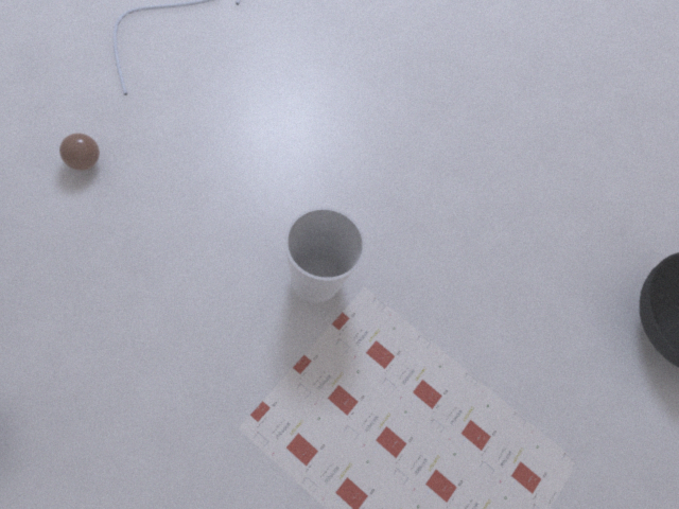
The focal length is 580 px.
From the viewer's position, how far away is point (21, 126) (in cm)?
70.4

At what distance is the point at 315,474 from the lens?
23.04 inches

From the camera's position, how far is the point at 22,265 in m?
0.634

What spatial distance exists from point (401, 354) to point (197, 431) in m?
0.231

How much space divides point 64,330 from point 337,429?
305 millimetres

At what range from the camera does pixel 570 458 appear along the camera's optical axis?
0.626 metres

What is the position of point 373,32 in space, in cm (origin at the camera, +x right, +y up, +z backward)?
(5.0, 32.3, -84.6)

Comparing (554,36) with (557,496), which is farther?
(554,36)

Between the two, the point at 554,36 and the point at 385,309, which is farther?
the point at 554,36

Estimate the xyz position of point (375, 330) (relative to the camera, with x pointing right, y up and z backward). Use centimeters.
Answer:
(4.0, -8.6, -65.7)

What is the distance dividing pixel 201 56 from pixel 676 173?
2.211ft

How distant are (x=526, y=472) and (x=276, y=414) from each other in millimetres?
271

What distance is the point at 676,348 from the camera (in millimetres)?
694

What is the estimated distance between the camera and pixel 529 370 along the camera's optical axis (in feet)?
2.172

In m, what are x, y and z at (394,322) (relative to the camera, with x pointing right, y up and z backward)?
(0.062, -0.078, -0.664)

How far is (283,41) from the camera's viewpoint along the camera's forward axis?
81.5 cm

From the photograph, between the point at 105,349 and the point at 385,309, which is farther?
the point at 385,309

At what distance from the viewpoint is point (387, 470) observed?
1.956 ft

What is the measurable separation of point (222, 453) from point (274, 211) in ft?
0.921

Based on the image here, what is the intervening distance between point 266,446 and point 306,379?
0.080m

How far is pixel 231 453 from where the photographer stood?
1.913 feet
